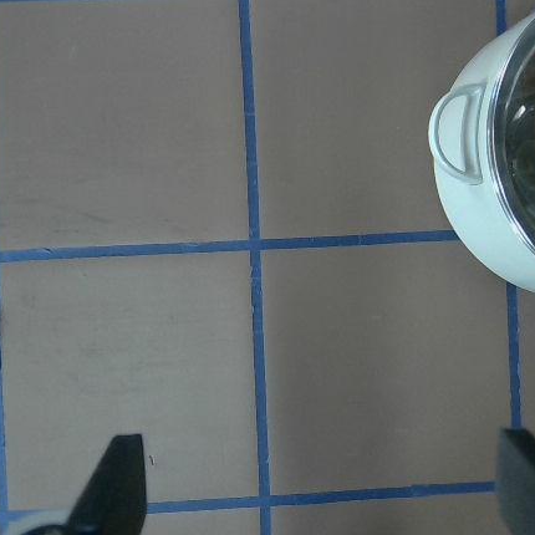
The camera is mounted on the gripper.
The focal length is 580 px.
Query: Work out how far left or right the pot at (514, 220) is from the claw. In centimetres, please. Answer in a sentence.
Result: The lateral shift required before the jaws line up with the pot at (514, 220) is 16.3 cm to the right.
Query: how far up or down should you move the gripper, in its own frame, to line up on the pot at (514, 220)? In centimetres, please. Answer in a sentence.
Result: The gripper's vertical error to the pot at (514, 220), expressed in its own frame, is 4.3 cm up.
Query: How far past the fingertips, in the pointing direction, is the pot at (514, 220)? In centimetres, please. Answer in a sentence.
Result: The fingertips would come level with the pot at (514, 220) after a forward move of 25.9 cm.
